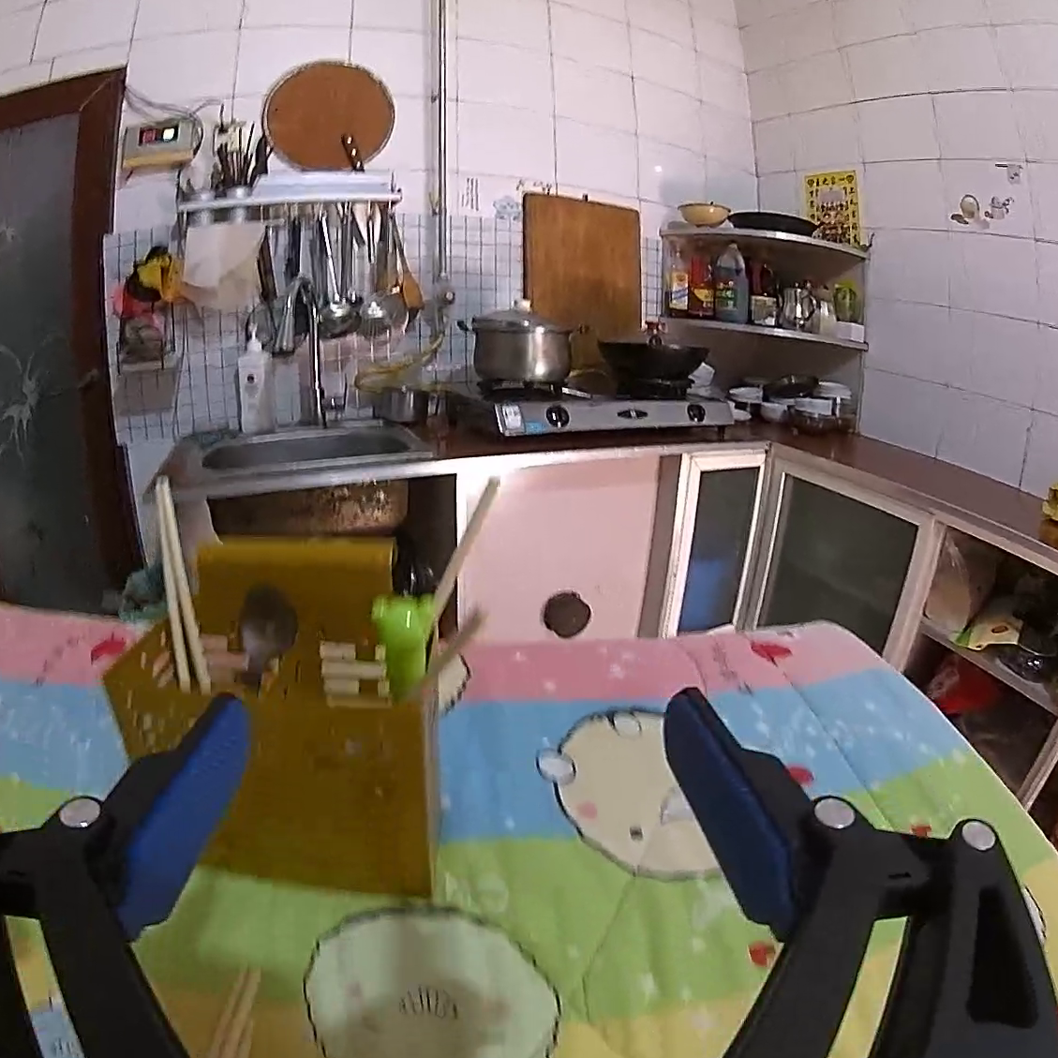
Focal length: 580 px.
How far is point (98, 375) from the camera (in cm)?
132.1
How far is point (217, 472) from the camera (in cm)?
104.3
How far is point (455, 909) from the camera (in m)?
0.245
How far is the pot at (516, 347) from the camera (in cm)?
138.4
